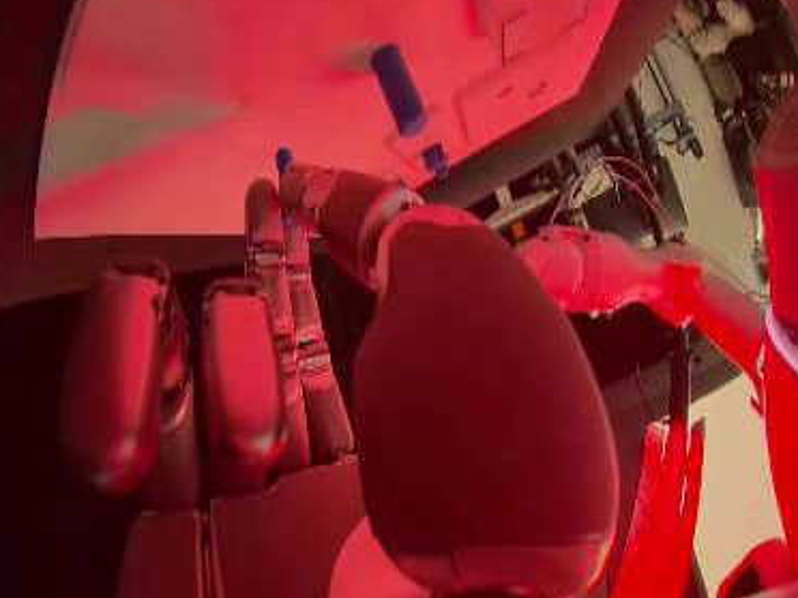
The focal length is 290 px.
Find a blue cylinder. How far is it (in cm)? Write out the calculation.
Location: (387, 63)
Endpoints: (381, 47), (417, 134)
Apparent span = sqrt((417 - 381)^2 + (134 - 47)^2) = 94 px
Physical span ≈ 4.4 cm
Distance from the camera = focal length * physical span / apparent span = 290 * 4.4 / 94 = 13.6 cm
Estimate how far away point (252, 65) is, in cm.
11.7
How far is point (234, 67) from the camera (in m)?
0.113
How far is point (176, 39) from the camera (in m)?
0.086
